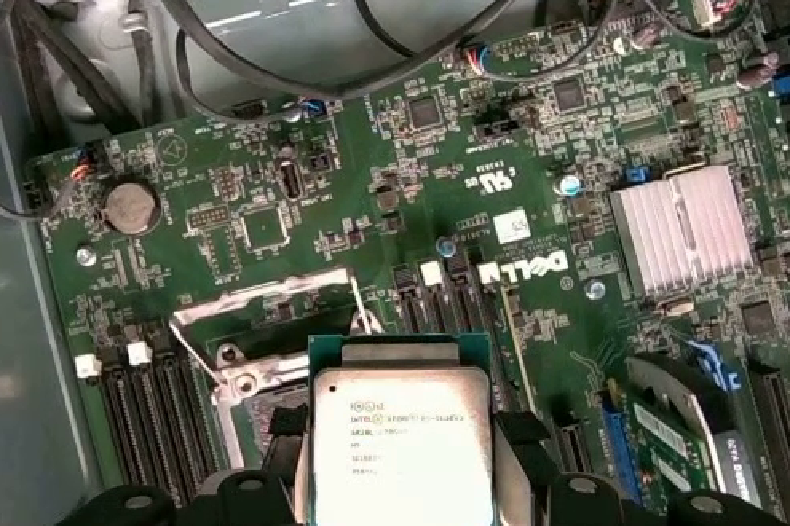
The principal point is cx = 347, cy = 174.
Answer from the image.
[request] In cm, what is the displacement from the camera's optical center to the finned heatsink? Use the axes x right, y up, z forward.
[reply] (12.9, -2.2, 24.2)
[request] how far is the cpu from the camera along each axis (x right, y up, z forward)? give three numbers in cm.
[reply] (1.3, -6.5, 14.6)
